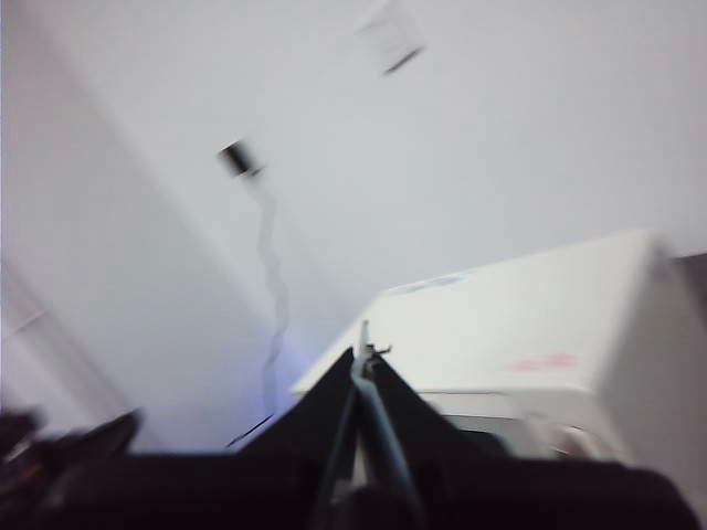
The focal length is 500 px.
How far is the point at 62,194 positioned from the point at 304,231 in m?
0.518

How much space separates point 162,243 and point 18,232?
0.907 ft

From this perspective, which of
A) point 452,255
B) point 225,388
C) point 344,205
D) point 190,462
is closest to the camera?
point 190,462

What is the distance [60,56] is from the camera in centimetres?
107.0

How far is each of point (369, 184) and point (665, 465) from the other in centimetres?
65.7

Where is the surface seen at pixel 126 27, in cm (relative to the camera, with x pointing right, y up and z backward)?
(-46.5, 46.7, -98.7)

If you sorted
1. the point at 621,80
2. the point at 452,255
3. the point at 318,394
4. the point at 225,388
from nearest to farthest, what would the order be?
1. the point at 318,394
2. the point at 621,80
3. the point at 452,255
4. the point at 225,388

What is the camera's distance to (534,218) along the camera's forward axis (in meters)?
0.781

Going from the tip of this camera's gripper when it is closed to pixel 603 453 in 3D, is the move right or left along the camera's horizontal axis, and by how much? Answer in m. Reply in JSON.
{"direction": "right", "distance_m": 0.157}

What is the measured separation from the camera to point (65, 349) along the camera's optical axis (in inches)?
41.54

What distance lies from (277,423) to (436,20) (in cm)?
71.2

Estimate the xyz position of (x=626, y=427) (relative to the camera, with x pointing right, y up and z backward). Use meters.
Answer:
(0.170, -0.106, -0.322)

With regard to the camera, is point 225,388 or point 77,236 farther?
point 225,388

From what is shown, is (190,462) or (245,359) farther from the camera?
(245,359)

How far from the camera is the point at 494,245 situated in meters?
0.845

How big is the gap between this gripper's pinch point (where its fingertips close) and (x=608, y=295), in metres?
0.306

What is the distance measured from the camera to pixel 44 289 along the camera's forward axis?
1.041m

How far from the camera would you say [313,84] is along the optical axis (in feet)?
2.788

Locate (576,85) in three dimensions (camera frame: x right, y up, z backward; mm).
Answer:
(275, 230, -645)

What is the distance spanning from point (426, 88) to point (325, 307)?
0.563 meters

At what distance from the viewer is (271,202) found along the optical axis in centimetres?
104.3

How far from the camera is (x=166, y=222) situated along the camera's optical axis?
114.8cm

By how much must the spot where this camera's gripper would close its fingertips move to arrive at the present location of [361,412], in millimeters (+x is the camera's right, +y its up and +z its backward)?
(0, -8, 20)

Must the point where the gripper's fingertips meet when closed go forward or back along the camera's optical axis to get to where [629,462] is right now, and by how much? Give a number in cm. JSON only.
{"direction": "forward", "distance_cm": 18.5}

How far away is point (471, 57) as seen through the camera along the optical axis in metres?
0.691

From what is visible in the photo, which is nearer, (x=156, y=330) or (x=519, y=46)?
(x=519, y=46)

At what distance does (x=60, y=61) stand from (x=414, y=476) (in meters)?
1.280
